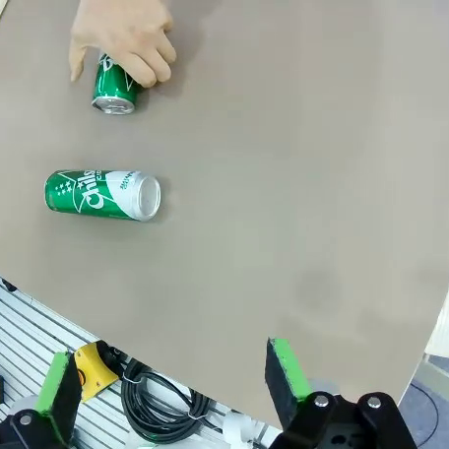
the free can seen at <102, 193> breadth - 5.0 centimeters
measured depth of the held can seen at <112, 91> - 36.2 centimeters
